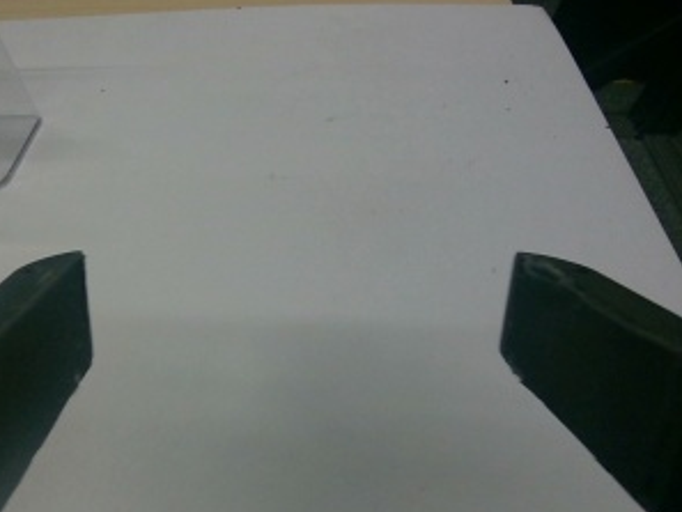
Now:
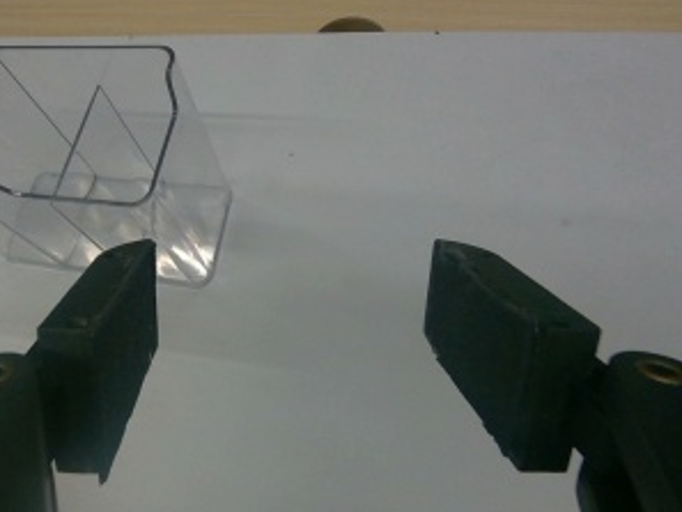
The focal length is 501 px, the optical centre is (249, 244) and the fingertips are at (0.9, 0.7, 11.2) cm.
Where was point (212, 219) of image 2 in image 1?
[16, 138]
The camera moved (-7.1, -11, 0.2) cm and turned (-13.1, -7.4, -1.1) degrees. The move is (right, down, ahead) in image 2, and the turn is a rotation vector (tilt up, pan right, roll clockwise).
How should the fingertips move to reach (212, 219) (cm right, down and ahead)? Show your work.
Same point in image 1: (16, 138)
Lens distortion: small
With the camera's turn undone = (16, 138) rotated by (13.1, 7.4, 1.1) degrees = (79, 15)
Disparity in y = 15 - 219 = -204 px
Pixels from centre = 15 - 244 = -229 px
Depth = (focal length * move down - pixels from centre * move ahead) / disparity = (501 * (-11) - (-229) * 0.2) / (-204) = (-5511 - (-45.8)) / (-204) = -5465.2 / (-204) = 26.8 cm
Right of the camera = (x - centre x) * depth / focal length = (212 - 249) * 26.8 / 501 = -2.0 cm
Down from the camera = (y - centre y) * depth / focal length = (219 - 244) * 26.8 / 501 = -1.3 cm
Offset = (right, down, depth) - fingertips = (-2.0, -1.3, 26.8) - (0.9, 0.7, 11.2) = (-2.9, -2.0, 15.6) cm
Would closing now pinch that exact spot? no
